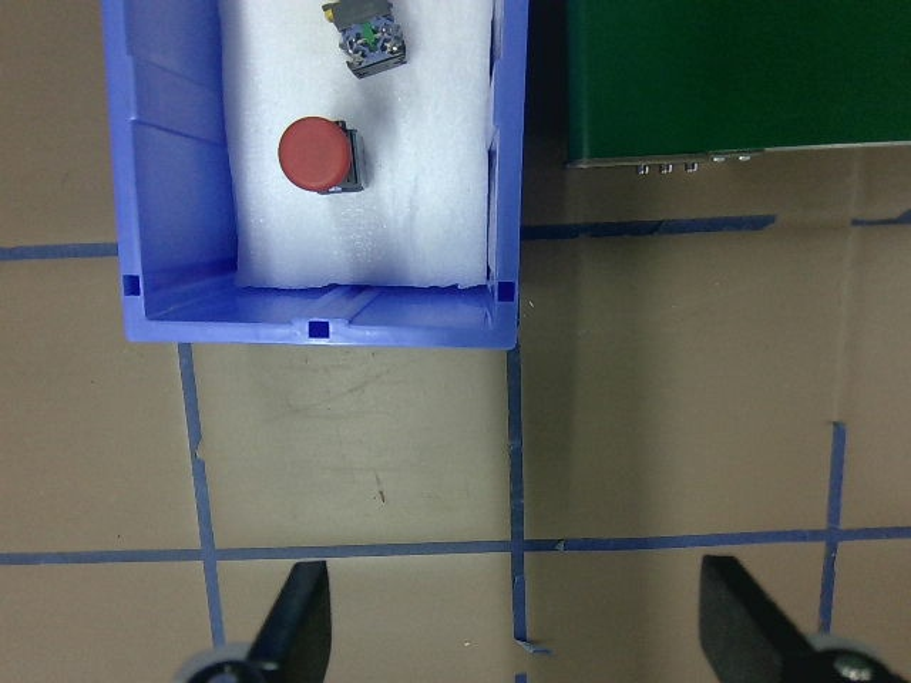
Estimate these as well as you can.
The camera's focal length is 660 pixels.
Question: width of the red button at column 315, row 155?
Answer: About 3.9 cm.

